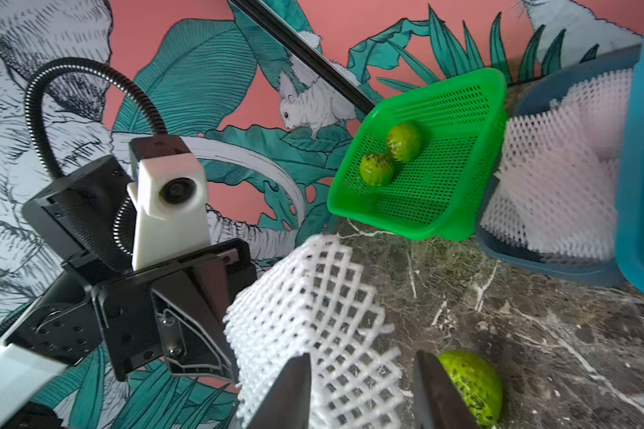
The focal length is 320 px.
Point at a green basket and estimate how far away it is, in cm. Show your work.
Position in the image: (428, 205)
Edges: (395, 233), (443, 81)
Apparent size = sqrt((443 - 395)^2 + (233 - 81)^2) = 159 px
True size ≈ 26.8 cm
Depth = focal length * true size / apparent size = 320 * 26.8 / 159 = 53.9 cm
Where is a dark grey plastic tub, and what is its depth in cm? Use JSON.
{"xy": [600, 275], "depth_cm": 28.7}
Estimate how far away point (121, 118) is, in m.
0.63
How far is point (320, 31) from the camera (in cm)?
72.7
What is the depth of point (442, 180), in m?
0.57
